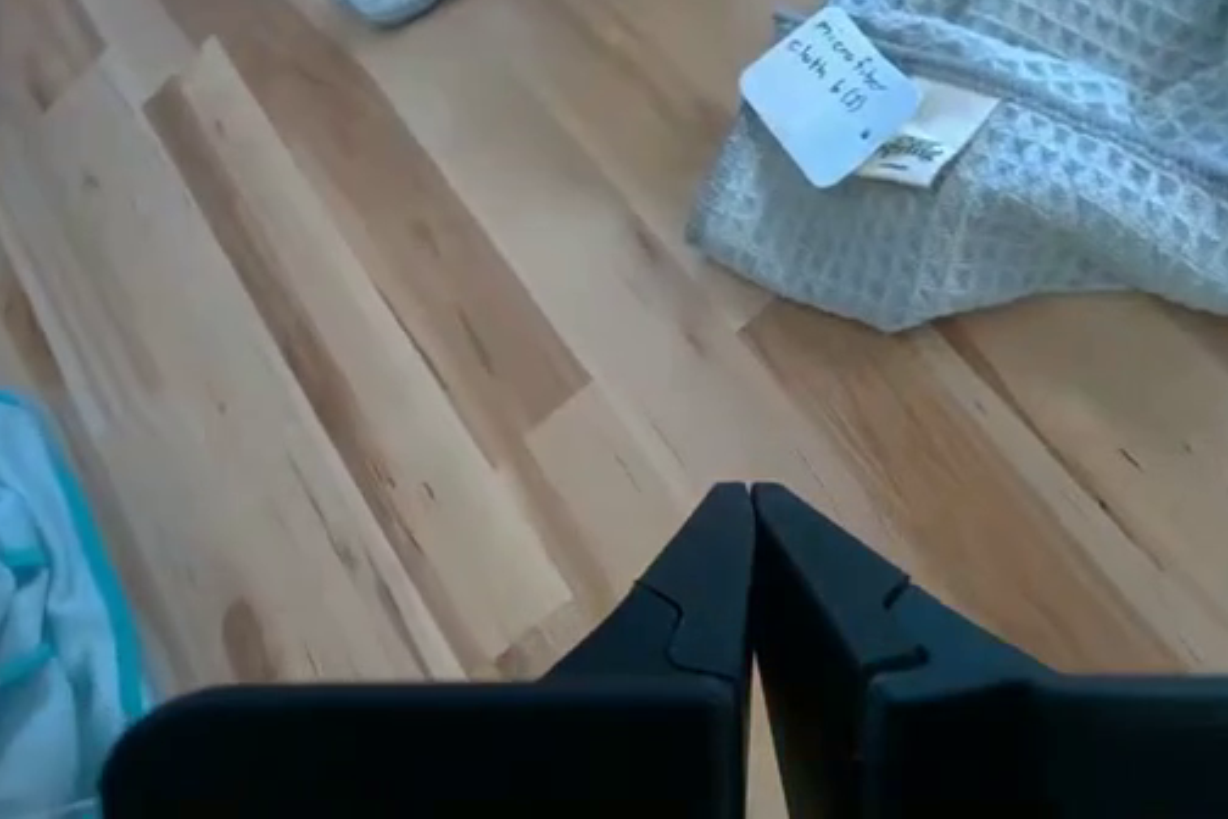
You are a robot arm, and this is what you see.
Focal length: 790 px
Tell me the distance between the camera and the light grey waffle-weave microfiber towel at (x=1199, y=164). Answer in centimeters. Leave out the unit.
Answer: 18.0
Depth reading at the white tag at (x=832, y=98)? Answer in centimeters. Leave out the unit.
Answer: 21.7
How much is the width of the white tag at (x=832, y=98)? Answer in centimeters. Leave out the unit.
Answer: 3.6
